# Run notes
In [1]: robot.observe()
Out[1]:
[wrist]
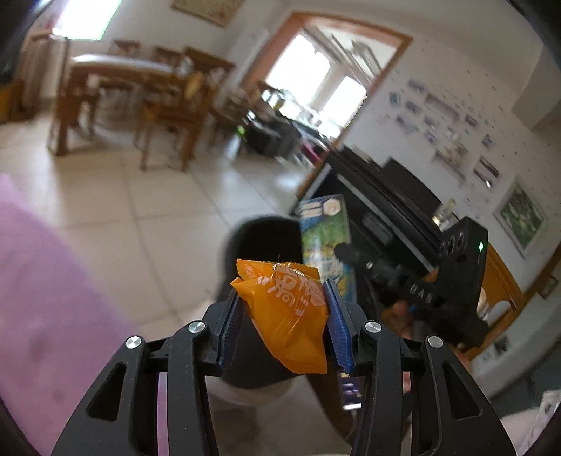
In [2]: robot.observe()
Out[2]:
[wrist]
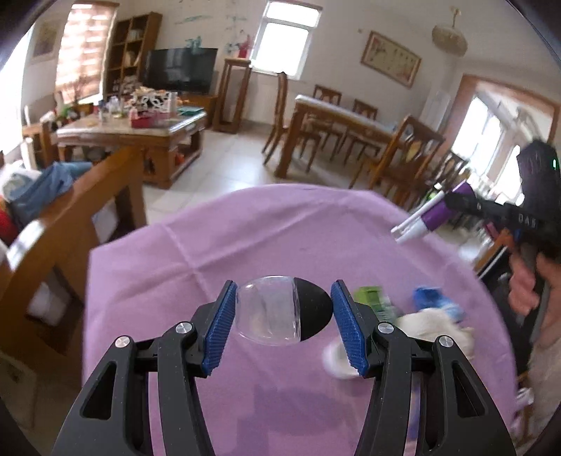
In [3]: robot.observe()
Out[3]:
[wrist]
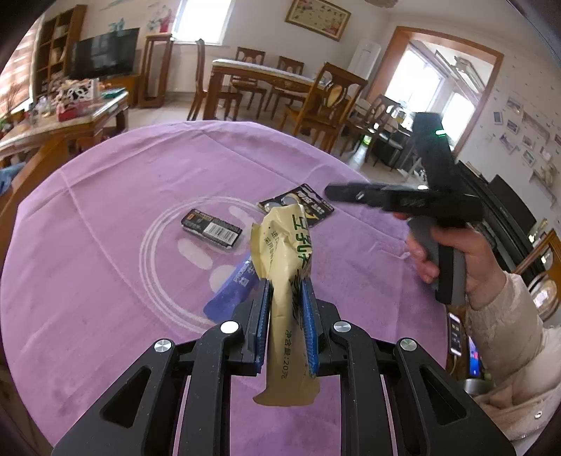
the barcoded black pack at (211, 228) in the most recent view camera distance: 0.19 m
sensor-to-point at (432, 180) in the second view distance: 2.42 m
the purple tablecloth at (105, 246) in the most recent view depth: 0.15 m
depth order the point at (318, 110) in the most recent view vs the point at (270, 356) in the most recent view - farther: The point at (318, 110) in the most recent view
